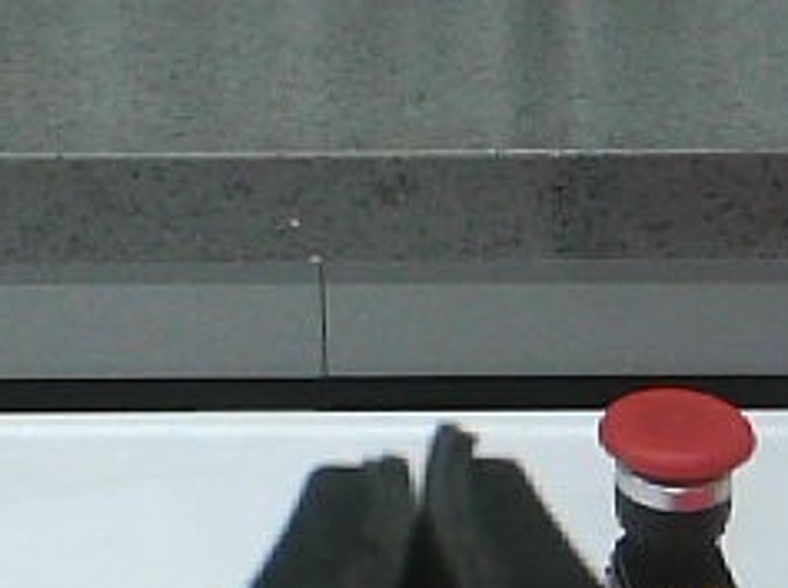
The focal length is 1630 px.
Suppose a robot must pull the red button at pixel column 669, row 433, not push it, so it ends up further off-centre in the image. Which side of the red button at pixel column 669, row 433 should the gripper hold, left or right? Answer: right
If the red button at pixel column 669, row 433 were pushed directly toward the centre of the photo, which way would it move in the image, right or left? Answer: left
